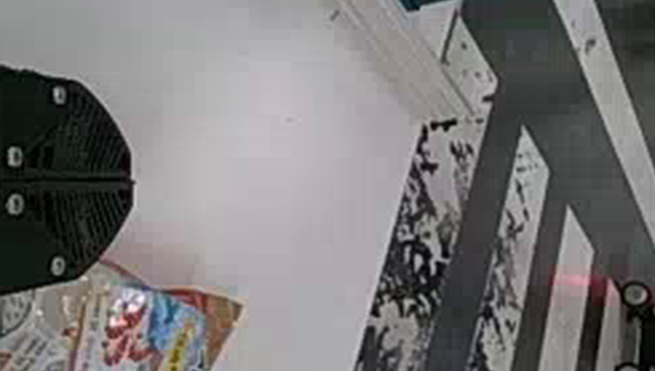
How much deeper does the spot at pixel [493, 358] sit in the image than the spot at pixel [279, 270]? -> About 203.9cm.
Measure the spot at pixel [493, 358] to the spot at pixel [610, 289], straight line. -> About 180.0cm.
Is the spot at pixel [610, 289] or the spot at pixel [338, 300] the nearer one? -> The spot at pixel [338, 300].
